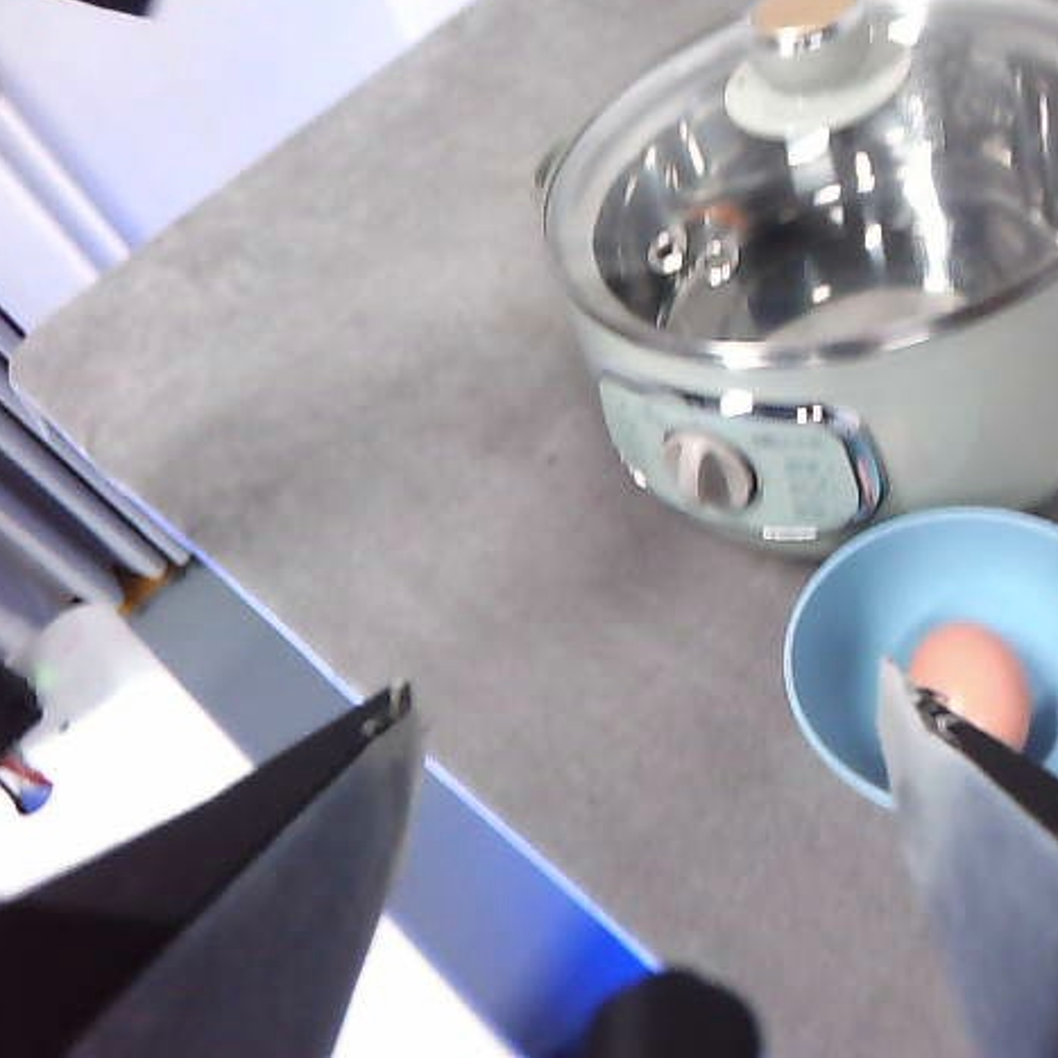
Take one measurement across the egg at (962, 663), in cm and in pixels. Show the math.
Physical size ≈ 4.3 cm
Edge pixels: (925, 638), (1032, 710)
Size in pixels = √((1032 - 925)² + (710 - 638)²) = 129 px
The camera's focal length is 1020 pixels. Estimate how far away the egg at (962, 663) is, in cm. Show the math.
Depth = focal length · physical size / size in pixels = 1020 · 4.3 / 129 = 34.0 cm
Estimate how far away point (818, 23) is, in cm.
36.1
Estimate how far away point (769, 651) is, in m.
0.43
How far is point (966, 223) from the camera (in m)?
0.48
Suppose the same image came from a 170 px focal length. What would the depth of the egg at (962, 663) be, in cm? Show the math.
Depth = focal length · physical size / size in pixels = 170 · 4.3 / 129 = 5.7 cm
